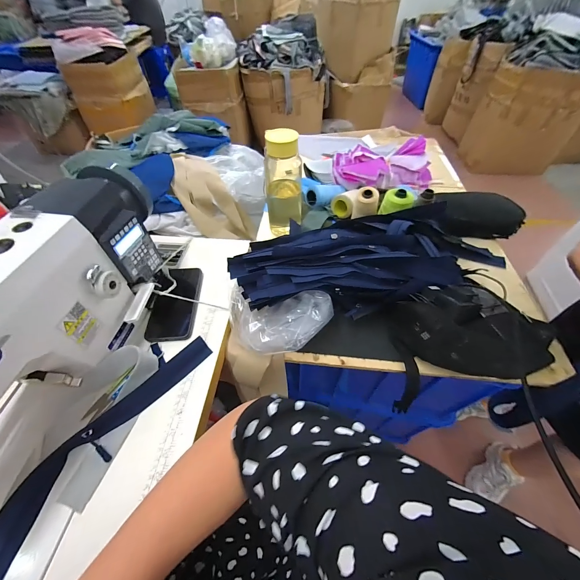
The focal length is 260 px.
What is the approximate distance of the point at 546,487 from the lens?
31.79 inches

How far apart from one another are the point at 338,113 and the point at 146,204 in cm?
248.8

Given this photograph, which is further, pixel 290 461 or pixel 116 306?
pixel 116 306

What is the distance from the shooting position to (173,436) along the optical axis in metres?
0.365

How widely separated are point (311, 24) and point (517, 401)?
2.846 m

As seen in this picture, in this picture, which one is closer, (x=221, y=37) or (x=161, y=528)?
(x=161, y=528)

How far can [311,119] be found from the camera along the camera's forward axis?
2188mm

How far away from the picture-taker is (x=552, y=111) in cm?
174.9

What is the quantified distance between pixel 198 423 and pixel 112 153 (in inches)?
40.41

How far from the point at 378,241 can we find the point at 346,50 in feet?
8.137

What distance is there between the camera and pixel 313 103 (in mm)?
2087

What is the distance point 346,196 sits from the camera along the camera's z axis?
636 mm

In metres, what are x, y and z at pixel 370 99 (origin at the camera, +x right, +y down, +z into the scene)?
(0.685, -1.621, 2.204)

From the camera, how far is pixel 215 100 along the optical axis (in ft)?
6.637

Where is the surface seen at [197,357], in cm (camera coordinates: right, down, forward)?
(-15.5, 11.4, 43.7)

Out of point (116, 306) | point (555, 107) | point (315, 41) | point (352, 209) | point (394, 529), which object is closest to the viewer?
point (394, 529)

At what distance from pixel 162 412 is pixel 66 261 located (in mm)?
243

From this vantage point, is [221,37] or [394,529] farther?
[221,37]

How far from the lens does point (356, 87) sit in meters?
2.167

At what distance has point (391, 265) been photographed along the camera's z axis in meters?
0.489

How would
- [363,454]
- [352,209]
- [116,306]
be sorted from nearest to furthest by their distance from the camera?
[363,454]
[116,306]
[352,209]

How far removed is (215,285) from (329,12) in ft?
8.752

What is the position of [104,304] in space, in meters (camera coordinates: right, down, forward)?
(-0.277, 0.021, 0.388)
